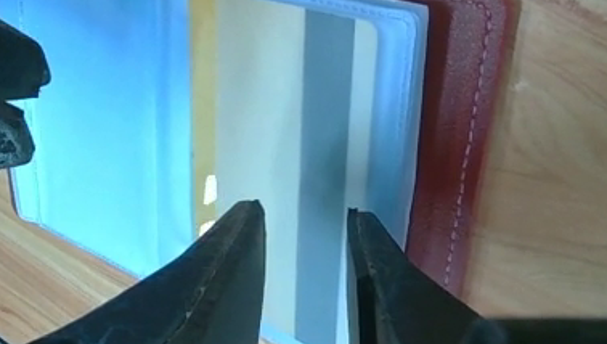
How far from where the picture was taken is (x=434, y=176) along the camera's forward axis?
15.2 cm

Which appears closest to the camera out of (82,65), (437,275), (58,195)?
(437,275)

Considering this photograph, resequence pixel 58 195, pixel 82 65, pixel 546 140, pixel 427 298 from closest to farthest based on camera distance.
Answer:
pixel 427 298 → pixel 546 140 → pixel 82 65 → pixel 58 195

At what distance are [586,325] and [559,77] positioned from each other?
10.8cm

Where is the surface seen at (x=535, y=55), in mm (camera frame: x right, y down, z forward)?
(46, -23, 134)

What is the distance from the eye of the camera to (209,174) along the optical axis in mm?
179

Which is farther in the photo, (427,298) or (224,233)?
(224,233)

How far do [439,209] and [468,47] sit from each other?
3.7cm

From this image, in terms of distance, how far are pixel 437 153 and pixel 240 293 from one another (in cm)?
5.7

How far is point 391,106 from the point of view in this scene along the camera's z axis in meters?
0.144

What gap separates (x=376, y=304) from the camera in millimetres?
92

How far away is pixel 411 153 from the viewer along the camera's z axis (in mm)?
145

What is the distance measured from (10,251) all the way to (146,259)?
85mm

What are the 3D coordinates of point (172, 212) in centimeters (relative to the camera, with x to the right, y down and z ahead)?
(-3.6, 1.1, 19.2)

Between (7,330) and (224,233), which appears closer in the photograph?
(224,233)

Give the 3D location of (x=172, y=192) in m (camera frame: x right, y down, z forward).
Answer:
(-0.035, 0.005, 0.189)

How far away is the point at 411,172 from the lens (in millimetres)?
148

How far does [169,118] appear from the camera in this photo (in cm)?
18.1

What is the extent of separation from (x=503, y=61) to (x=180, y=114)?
0.083 meters

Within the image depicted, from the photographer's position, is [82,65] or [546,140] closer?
[546,140]

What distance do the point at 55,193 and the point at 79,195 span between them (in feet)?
0.041

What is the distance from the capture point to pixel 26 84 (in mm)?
169

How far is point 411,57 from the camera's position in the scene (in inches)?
5.44
